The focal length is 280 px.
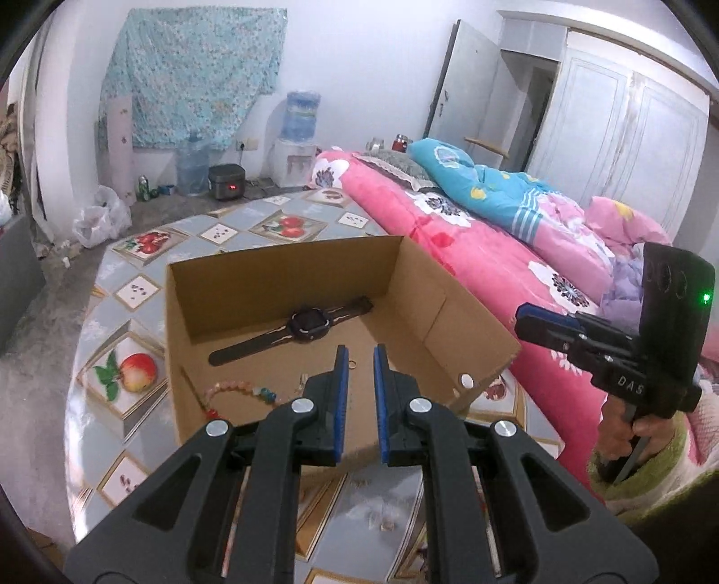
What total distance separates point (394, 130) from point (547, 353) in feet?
7.906

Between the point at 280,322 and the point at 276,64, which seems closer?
the point at 280,322

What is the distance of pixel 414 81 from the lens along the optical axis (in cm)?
195.6

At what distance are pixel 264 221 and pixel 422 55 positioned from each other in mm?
2429

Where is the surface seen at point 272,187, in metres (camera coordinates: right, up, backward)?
(-0.686, 0.766, -1.954)

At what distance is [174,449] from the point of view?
187 millimetres

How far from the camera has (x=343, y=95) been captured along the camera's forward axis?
5.981 ft

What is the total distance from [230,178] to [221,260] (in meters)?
1.624

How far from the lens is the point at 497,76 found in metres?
2.150

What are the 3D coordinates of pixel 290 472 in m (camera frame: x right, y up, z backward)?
(-0.017, -0.044, -0.053)

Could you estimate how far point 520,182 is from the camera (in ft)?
3.716

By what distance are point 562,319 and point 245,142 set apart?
2.222 m

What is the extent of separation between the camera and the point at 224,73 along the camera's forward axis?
1.317m

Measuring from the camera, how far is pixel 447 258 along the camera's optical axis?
1.787 feet

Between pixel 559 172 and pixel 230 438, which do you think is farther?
pixel 559 172

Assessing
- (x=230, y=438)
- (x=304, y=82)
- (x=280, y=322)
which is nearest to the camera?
(x=230, y=438)

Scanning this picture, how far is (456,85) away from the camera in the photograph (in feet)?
6.764

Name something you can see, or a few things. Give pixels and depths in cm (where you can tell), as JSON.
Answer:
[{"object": "beaded bracelet", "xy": [233, 386]}, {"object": "fruit-patterned tablecloth", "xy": [135, 314], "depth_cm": 28.8}, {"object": "black watch", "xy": [310, 324], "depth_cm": 34.1}, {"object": "cardboard box", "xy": [418, 278], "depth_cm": 36.2}]
